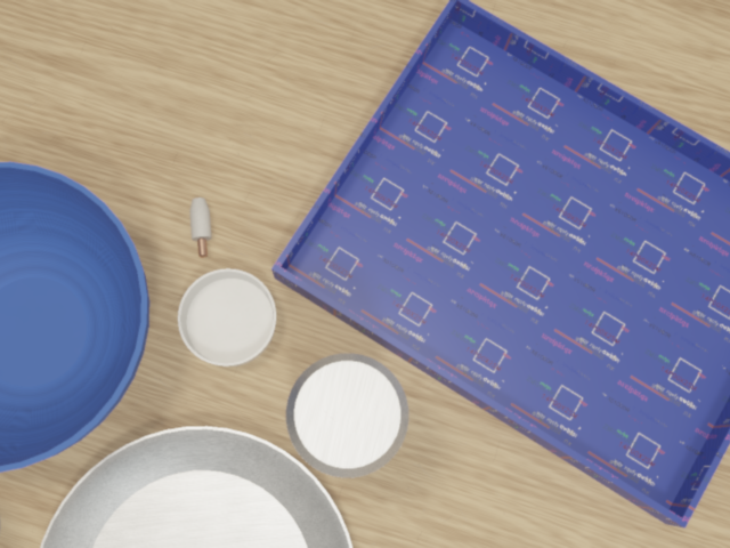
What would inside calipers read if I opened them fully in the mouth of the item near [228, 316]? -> 2.1 inches
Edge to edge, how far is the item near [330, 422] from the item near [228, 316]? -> 1.4 inches
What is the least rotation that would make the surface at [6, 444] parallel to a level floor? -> 60°
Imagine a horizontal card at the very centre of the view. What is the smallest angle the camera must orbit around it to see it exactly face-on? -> 12°
